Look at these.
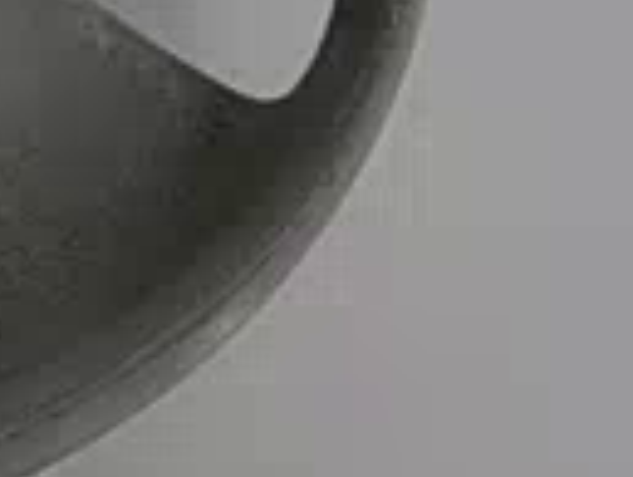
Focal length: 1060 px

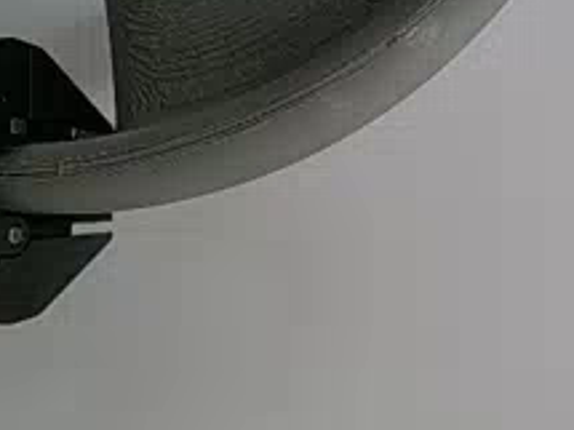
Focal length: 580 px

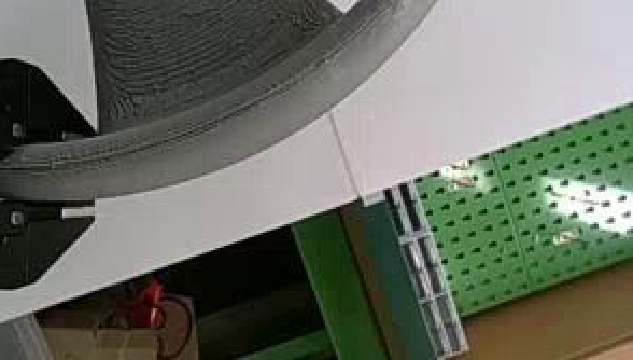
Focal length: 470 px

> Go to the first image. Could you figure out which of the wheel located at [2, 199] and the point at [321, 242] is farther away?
the point at [321, 242]
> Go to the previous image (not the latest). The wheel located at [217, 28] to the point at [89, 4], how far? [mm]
245 mm
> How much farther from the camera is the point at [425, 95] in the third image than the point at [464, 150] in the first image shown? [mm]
103 mm
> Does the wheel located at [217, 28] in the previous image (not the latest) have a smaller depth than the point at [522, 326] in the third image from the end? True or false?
true
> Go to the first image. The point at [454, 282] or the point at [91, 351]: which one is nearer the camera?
the point at [91, 351]
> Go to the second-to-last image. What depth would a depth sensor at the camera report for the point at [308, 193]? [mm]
328 mm
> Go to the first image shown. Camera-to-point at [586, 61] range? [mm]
327 mm
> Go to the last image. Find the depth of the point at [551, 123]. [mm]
427 mm
